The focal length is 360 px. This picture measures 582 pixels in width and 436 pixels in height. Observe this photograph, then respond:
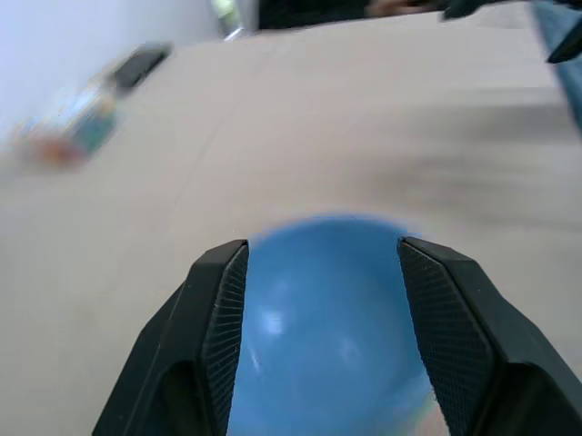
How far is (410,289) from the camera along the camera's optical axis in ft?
0.31

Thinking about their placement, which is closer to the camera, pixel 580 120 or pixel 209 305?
pixel 209 305

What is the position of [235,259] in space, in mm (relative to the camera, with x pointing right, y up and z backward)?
(-13, -9, -84)

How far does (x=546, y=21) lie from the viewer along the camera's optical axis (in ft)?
1.55

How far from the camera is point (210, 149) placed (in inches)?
17.60

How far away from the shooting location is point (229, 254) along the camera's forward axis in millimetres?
85

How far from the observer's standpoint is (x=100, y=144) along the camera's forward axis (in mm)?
520

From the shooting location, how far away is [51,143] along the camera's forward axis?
500 mm

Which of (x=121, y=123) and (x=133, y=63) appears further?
(x=133, y=63)

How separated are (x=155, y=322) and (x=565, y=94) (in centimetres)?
45.8

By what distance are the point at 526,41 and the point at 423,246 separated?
20.13 inches

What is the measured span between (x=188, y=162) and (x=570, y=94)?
1.393ft

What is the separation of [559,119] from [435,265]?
0.37 metres

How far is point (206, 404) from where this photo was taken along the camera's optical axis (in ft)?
0.20

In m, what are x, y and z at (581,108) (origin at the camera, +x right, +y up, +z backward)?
(0.286, 0.110, -0.348)

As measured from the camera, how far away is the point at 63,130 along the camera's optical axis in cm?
48.1
